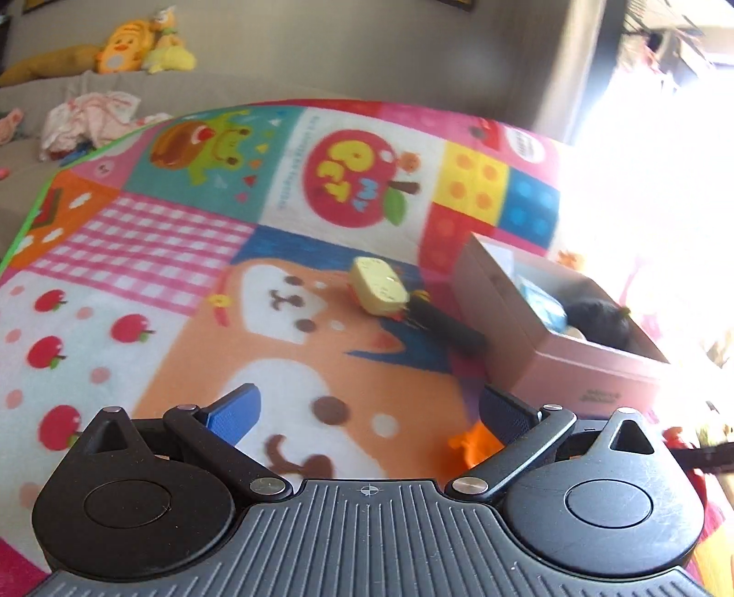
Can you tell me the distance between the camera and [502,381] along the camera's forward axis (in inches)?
9.37

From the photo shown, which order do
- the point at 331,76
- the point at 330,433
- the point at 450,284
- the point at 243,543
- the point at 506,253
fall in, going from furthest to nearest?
1. the point at 331,76
2. the point at 450,284
3. the point at 506,253
4. the point at 330,433
5. the point at 243,543

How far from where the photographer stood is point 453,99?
108.8 centimetres

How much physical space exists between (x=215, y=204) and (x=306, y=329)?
0.747ft

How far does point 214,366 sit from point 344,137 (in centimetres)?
33.3

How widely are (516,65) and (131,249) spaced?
0.973 metres

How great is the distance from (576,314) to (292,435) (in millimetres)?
293

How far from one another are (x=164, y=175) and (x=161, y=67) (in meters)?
0.894

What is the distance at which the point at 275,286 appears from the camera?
0.284 metres

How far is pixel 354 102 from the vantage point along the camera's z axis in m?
0.440

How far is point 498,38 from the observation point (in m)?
0.842

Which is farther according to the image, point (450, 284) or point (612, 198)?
point (612, 198)

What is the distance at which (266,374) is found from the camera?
0.653 ft

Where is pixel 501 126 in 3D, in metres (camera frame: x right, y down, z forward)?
(0.215, -0.283, 0.468)

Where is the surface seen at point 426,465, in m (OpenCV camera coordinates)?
(0.033, 0.090, 0.174)

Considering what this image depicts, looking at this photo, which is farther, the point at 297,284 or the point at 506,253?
the point at 506,253

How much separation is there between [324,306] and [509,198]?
12.55 inches

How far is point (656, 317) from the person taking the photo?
52.2 centimetres

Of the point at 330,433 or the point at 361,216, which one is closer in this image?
the point at 330,433

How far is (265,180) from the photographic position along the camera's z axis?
38.3 centimetres

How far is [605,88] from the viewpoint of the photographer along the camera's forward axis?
747 millimetres

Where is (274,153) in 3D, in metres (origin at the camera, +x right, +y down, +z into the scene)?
(-0.115, -0.185, 0.385)

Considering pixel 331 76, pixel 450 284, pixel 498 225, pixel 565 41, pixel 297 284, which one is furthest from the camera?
pixel 331 76
